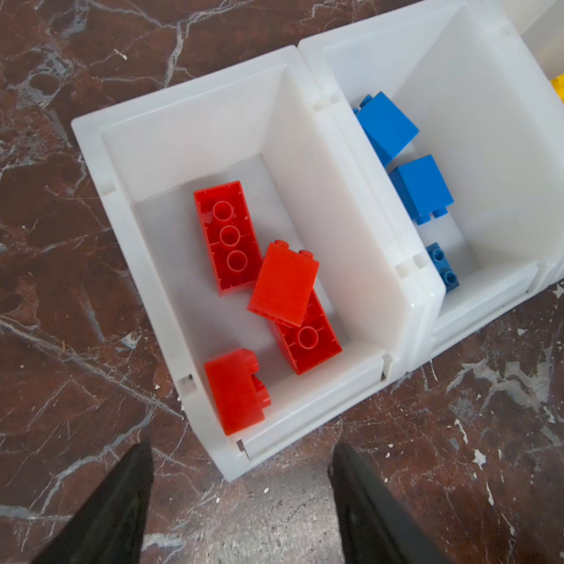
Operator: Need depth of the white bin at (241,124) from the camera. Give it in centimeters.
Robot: Looks like 19.3 cm.
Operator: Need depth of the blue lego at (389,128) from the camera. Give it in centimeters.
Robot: Looks like 21.9 cm.
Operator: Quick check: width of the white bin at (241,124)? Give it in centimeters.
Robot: Close to 12.9 cm.
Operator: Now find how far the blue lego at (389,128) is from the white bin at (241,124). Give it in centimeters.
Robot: roughly 10.5 cm
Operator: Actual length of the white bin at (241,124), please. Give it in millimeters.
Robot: 183 mm, roughly.
